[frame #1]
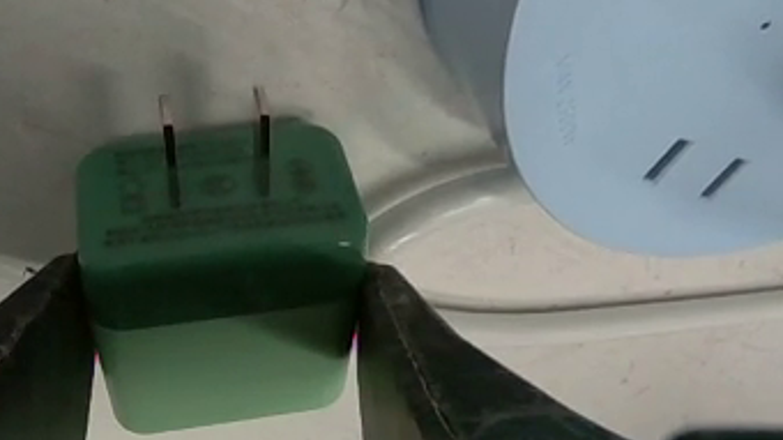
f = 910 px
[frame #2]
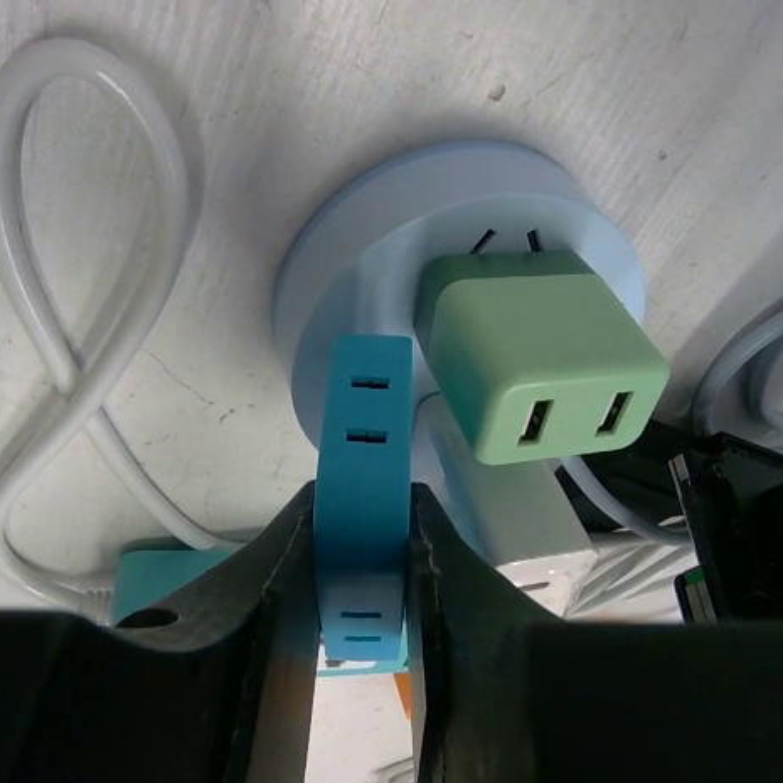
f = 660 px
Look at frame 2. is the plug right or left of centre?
Right.
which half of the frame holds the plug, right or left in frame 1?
Left.
